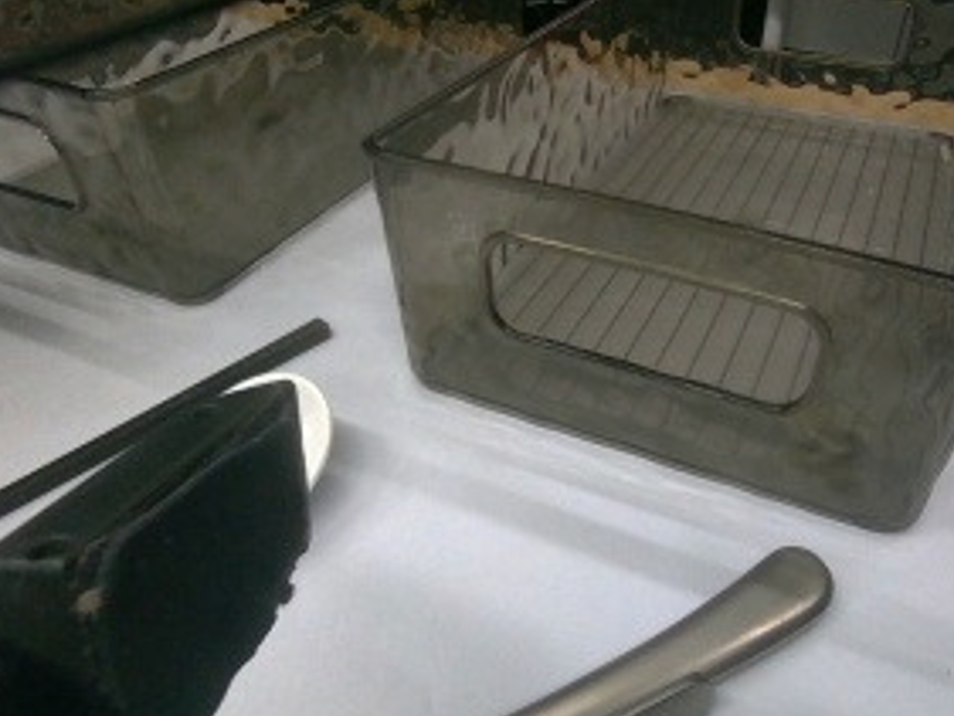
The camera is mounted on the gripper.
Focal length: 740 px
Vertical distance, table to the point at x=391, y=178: 0.072 meters
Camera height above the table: 0.154 meters
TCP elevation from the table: 0.075 meters
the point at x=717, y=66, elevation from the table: 0.018 meters
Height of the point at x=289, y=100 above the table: 0.052 meters
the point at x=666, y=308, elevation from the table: 0.000 meters
